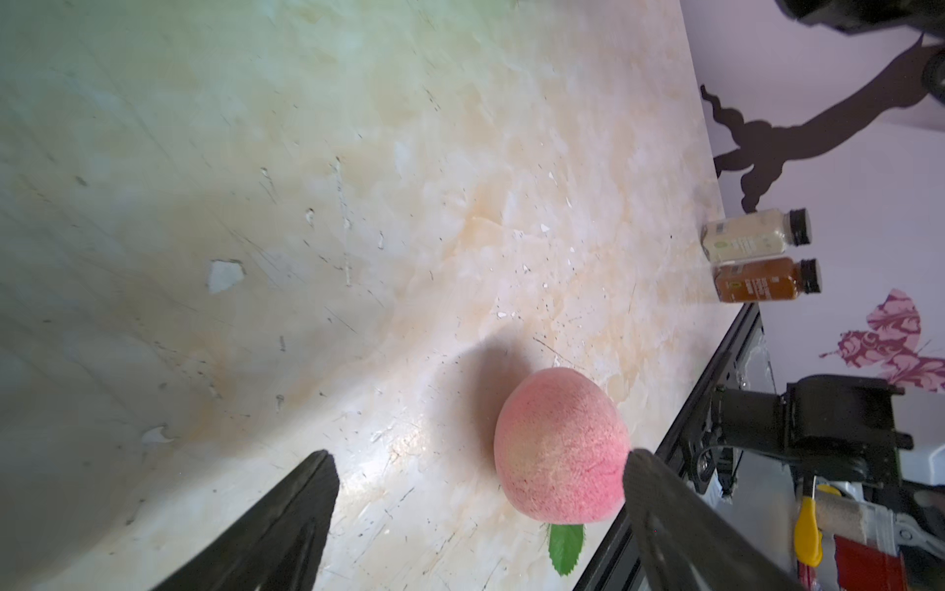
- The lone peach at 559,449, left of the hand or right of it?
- Hmm, right.
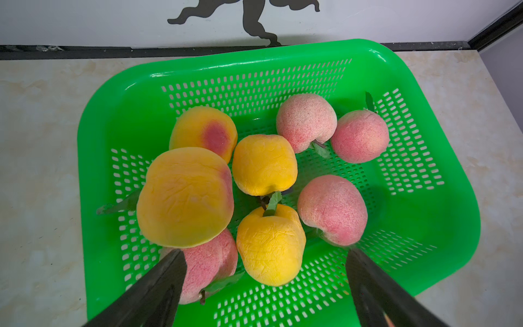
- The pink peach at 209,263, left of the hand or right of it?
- Hmm, left.
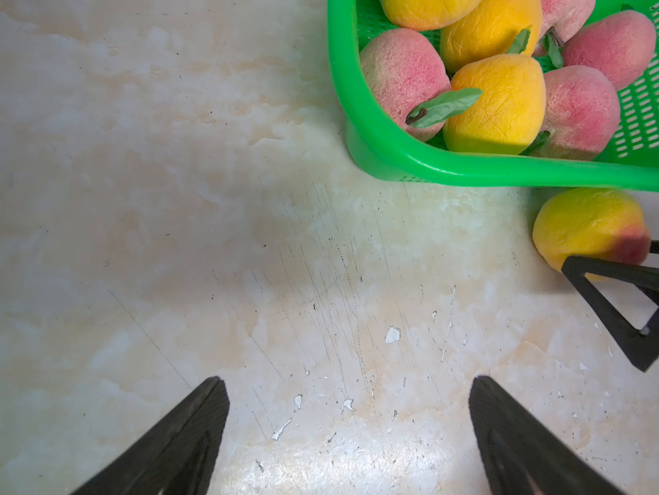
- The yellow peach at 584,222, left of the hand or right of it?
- Hmm, right.
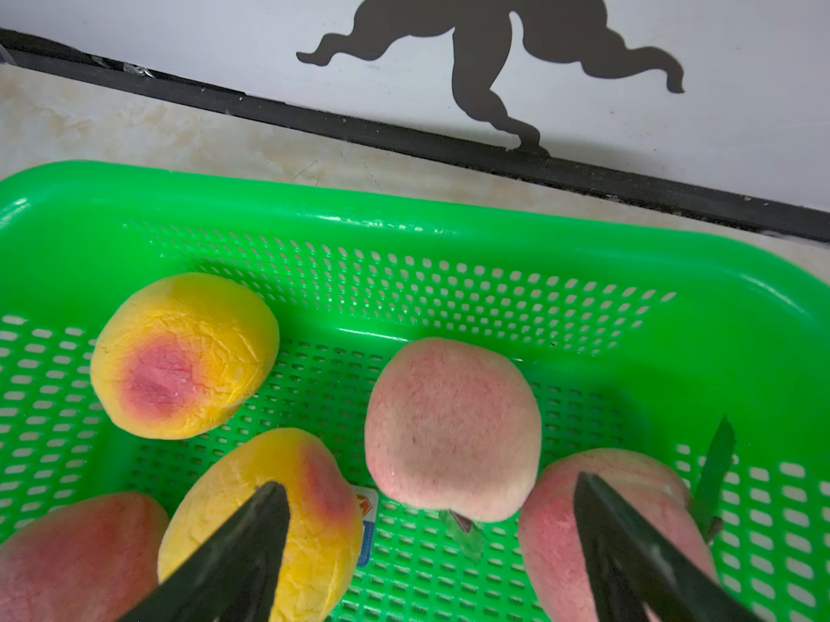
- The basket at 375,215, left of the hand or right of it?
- Hmm, left.
